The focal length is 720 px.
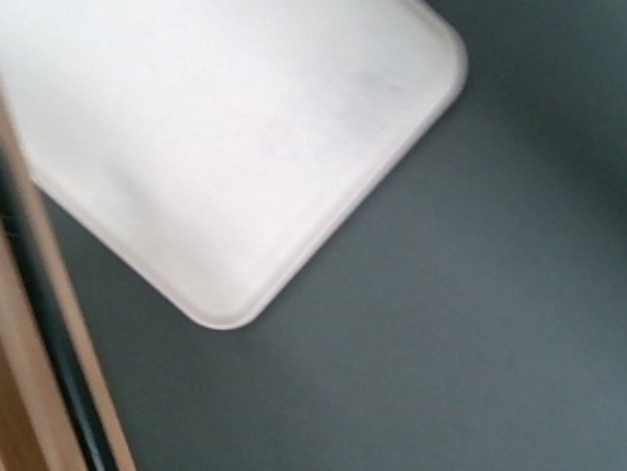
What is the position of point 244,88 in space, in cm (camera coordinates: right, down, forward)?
(-4.9, -10.3, 50.8)

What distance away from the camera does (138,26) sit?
19.94 inches

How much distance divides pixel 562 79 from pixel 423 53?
0.321 feet

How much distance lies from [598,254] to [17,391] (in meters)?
0.402

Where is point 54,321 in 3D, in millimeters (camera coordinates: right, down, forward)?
(-84, 28, 230)

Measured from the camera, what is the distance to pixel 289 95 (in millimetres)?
507

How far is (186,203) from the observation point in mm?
518

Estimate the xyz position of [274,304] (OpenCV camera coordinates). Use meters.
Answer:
(-0.029, 0.051, 0.524)

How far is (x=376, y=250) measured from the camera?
517 millimetres

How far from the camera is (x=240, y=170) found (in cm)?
51.4

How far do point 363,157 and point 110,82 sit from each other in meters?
0.188

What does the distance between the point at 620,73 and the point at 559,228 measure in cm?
11.3

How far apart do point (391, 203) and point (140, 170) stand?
0.597 feet

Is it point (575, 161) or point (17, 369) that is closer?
point (17, 369)

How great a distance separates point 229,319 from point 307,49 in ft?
0.658

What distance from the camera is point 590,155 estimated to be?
0.503m

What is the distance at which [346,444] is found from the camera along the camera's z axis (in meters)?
0.534

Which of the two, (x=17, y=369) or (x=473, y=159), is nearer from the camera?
(x=17, y=369)

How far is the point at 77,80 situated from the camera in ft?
1.680

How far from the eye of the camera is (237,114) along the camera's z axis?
1.675 feet
